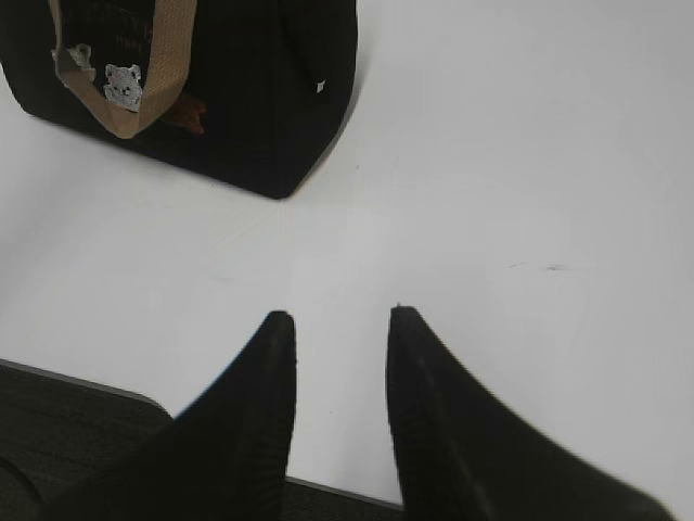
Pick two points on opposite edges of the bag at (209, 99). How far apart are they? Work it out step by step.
Real size ≈ 27.6 cm
Endpoints: (16, 99), (349, 99)
Size in pixels = 349 - 16 = 333 px
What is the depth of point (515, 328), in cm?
35.8
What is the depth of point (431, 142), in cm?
45.2
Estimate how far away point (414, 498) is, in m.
0.093
